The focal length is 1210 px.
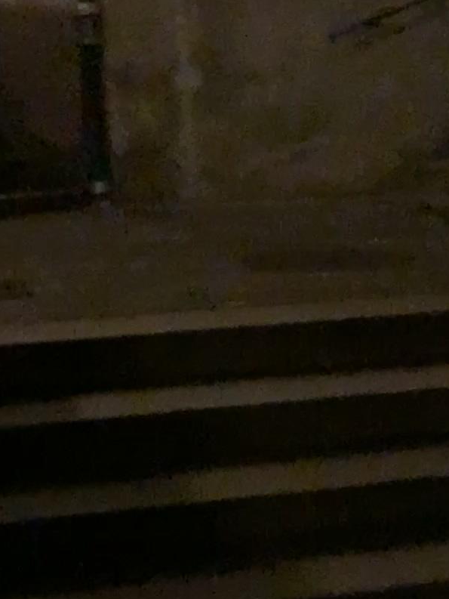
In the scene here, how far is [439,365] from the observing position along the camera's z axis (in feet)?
11.5

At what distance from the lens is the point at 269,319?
12.1 feet

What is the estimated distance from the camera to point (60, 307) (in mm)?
4027

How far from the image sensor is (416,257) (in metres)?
4.57

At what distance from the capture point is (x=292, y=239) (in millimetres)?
4943

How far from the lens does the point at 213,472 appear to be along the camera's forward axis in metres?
3.14

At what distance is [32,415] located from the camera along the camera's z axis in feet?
10.8
